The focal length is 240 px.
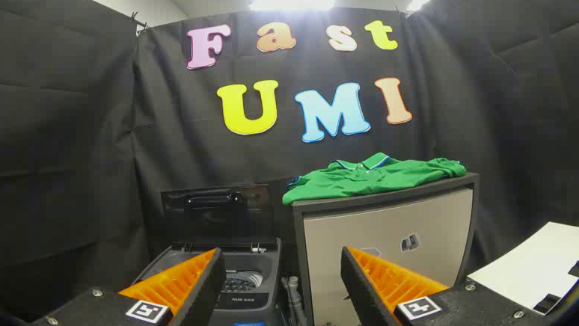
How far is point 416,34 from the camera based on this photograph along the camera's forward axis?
121.5 cm

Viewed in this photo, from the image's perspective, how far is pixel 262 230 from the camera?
2.326 feet

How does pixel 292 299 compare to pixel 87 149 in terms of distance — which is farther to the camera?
pixel 87 149

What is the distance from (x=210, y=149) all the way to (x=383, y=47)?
1187 millimetres

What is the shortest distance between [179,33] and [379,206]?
4.782ft

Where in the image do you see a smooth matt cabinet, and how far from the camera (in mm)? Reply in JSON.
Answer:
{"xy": [388, 244], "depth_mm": 429}

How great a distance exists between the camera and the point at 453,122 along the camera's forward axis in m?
1.060

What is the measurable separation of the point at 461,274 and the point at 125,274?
122.5 centimetres

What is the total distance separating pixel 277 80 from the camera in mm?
1219

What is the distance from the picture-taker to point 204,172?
1.149 m

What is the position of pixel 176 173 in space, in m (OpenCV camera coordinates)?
(-0.542, 0.066, 1.098)

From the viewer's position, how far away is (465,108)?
986mm

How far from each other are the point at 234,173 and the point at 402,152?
85.4 centimetres

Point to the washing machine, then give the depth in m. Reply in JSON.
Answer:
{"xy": [242, 308], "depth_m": 0.426}

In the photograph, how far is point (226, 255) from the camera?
64.8 centimetres

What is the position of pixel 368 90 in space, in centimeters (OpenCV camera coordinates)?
(41.9, -43.2, 119.6)

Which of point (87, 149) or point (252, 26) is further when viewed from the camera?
point (252, 26)

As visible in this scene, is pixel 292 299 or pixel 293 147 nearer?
pixel 292 299

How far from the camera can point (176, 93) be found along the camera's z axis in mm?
1130
